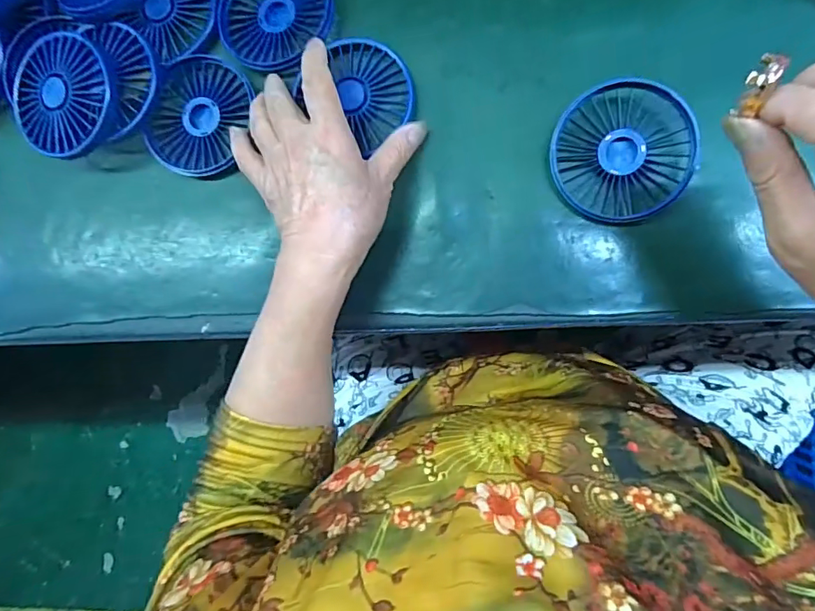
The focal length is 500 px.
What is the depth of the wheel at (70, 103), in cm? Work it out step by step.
Edge pixels: (63, 30), (63, 159)
Real size ~ 9.5 cm
Size in the image = 159 - 30 = 129 px
Distance = focal length * real size / size in the image = 500 * 9.5 / 129 = 36.8 cm
